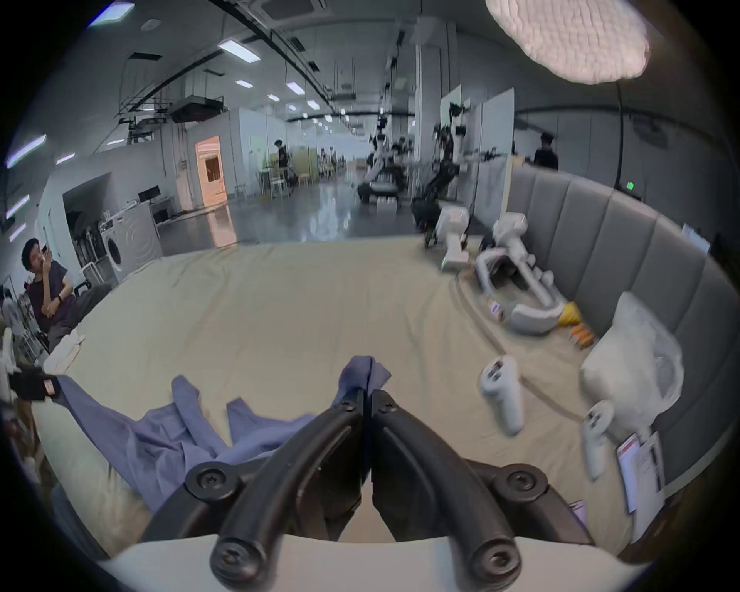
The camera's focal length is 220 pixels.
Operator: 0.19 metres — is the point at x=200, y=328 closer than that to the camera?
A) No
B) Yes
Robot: A
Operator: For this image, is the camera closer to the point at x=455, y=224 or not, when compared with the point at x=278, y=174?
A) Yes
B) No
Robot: A
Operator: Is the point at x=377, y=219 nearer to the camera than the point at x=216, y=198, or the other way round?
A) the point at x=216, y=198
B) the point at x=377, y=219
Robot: B
